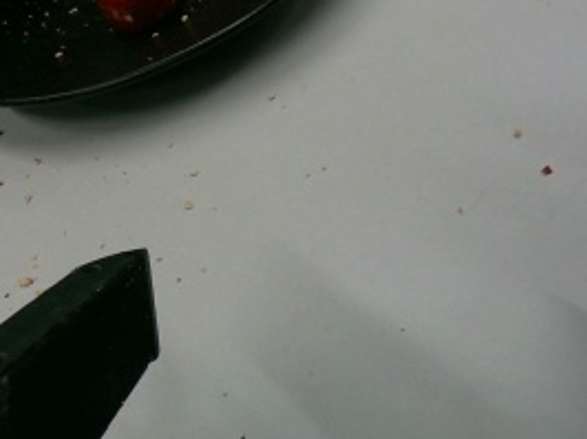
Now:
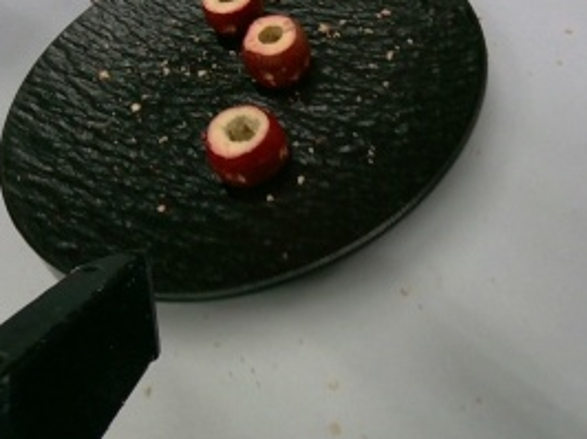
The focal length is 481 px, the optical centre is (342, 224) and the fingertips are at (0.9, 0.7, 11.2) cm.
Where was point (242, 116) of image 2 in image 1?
out of view
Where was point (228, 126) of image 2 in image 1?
out of view
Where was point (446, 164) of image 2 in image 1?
out of view
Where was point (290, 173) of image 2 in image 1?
[175, 15]
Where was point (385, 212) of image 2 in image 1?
[252, 6]
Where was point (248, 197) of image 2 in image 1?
[135, 37]
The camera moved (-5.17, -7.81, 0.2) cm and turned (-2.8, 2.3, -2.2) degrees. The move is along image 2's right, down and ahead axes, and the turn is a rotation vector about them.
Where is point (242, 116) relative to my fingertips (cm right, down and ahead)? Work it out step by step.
Match in image 1: out of view, so can't triangulate
Estimated depth: about 18.2 cm
Right of the camera = (x - centre x) * depth / focal length = (242 - 342) * 18.2 / 481 = -3.8 cm
Down from the camera = (y - centre y) * depth / focal length = (116 - 224) * 18.2 / 481 = -4.1 cm
From the fingertips = (right, down, depth) - fingertips = (-3.8, -4.1, 18.2) - (0.9, 0.7, 11.2) = (-4.7, -4.8, 7.0) cm
Between the fingers? no
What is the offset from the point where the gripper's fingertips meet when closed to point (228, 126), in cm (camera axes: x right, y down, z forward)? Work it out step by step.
Match in image 1: out of view, so can't triangulate
Estimated depth: about 18.2 cm
Right of the camera = (x - centre x) * depth / focal length = (228 - 342) * 18.2 / 481 = -4.3 cm
Down from the camera = (y - centre y) * depth / focal length = (126 - 224) * 18.2 / 481 = -3.7 cm
From the fingertips = (right, down, depth) - fingertips = (-4.3, -3.7, 18.2) - (0.9, 0.7, 11.2) = (-5.2, -4.4, 7.0) cm
Between the fingers? no
